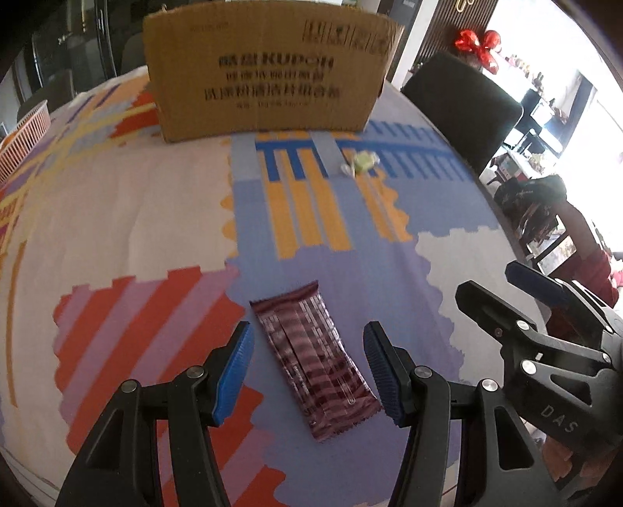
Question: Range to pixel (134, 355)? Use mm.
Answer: 120

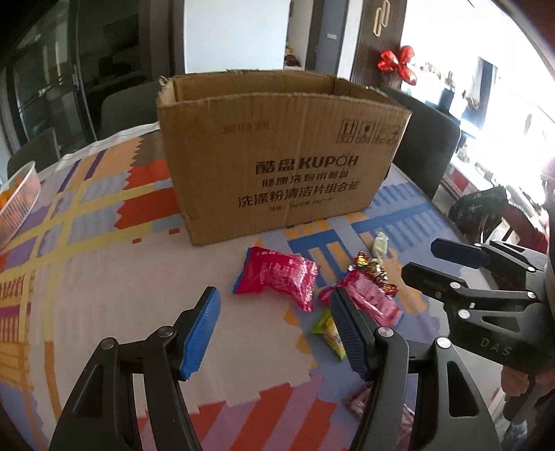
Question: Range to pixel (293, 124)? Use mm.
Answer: 140

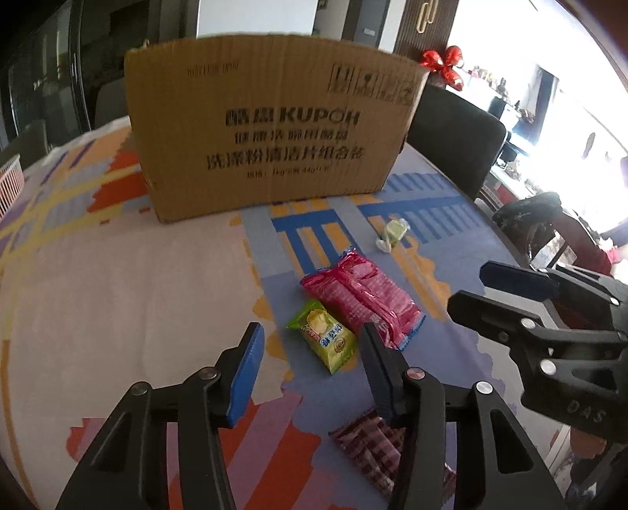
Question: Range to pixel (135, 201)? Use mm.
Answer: 198

